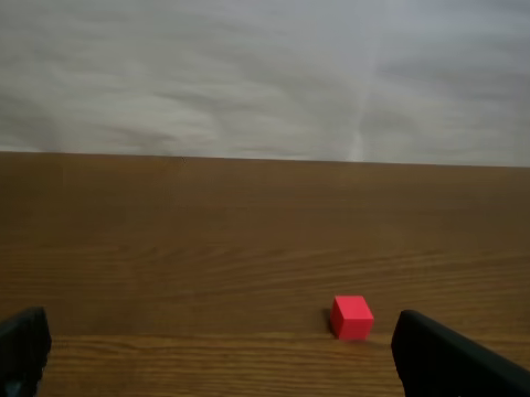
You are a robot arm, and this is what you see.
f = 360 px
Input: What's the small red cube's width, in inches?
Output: 1.4 inches
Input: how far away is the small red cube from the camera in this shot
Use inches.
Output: 11.8 inches
